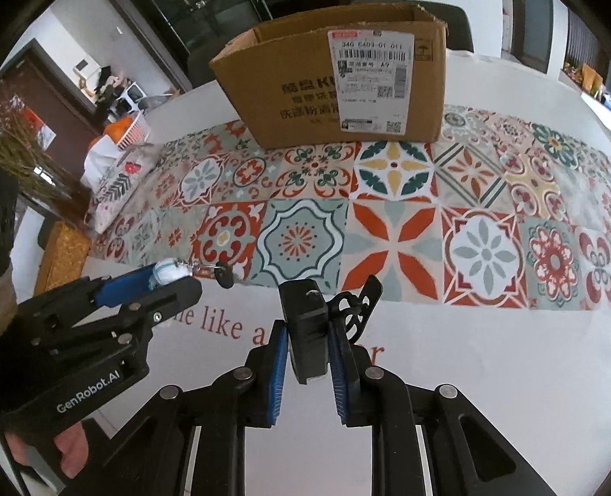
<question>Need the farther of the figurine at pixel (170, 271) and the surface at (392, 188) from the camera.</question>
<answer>The surface at (392, 188) is deeper.</answer>
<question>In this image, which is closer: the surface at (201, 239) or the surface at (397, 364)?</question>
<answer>Should be the surface at (397, 364).</answer>
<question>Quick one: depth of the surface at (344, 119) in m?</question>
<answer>Close to 0.247m.</answer>
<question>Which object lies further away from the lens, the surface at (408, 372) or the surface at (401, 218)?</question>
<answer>the surface at (401, 218)</answer>
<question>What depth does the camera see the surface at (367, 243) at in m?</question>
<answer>Roughly 0.219m from the viewpoint.</answer>
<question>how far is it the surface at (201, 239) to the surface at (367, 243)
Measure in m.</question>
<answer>Looks like 0.198m.</answer>
